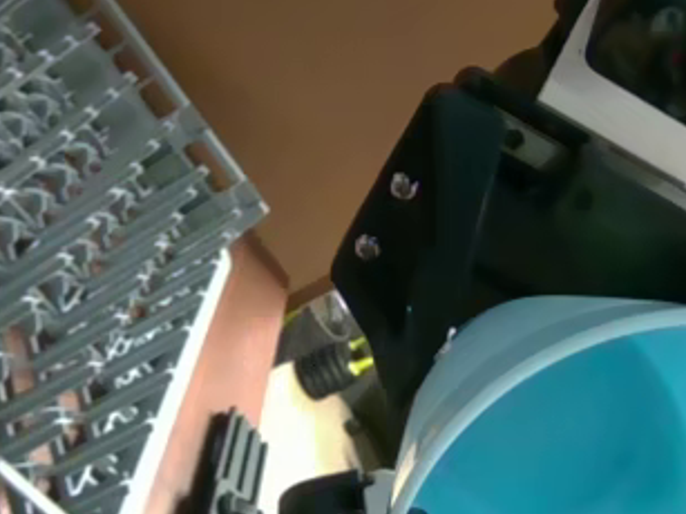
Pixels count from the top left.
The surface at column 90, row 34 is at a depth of 70 centimeters.
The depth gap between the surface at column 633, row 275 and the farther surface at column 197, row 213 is 58 centimeters.
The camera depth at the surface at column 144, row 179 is 76 centimeters.
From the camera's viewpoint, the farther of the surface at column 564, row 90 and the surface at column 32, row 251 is the surface at column 32, row 251.
